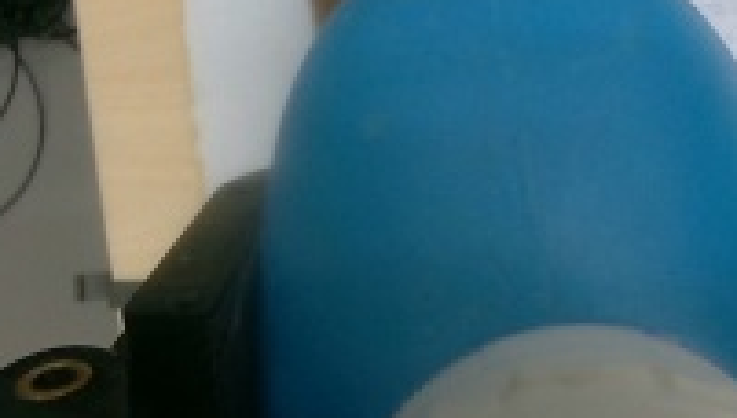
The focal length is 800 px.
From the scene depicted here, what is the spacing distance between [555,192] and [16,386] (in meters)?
0.050

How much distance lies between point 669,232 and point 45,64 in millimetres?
1369

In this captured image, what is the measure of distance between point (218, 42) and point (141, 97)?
0.244 ft

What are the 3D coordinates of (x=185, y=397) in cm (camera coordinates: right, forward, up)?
(-1.7, 7.7, -1.8)

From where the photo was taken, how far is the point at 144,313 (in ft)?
0.248

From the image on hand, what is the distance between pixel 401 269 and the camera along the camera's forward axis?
7.4 cm

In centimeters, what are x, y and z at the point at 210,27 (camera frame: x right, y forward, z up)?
(-10.3, 53.4, 12.1)

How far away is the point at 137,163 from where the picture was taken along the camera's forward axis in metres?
0.576

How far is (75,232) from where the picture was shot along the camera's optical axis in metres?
1.339

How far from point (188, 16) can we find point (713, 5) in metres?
0.340

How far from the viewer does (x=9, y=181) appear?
1.346 metres

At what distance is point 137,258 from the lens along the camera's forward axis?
588mm

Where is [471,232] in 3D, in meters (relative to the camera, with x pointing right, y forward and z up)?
(0.010, 0.073, -0.002)

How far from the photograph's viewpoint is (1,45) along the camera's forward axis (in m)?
1.313

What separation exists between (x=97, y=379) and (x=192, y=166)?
506 millimetres

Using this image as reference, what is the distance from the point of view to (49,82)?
1311mm

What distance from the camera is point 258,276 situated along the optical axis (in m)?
0.086
